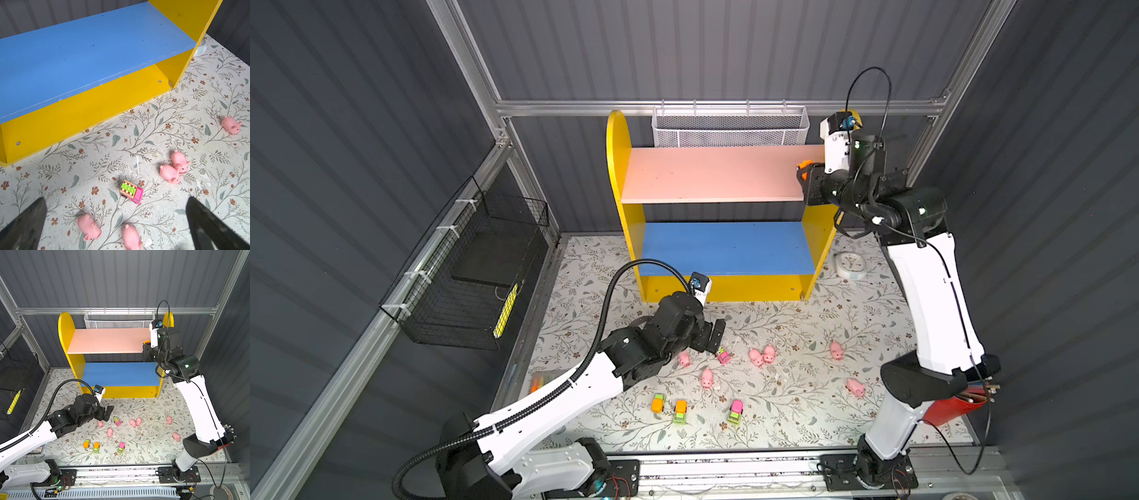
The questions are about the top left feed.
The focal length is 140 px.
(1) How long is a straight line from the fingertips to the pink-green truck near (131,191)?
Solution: 20.2 centimeters
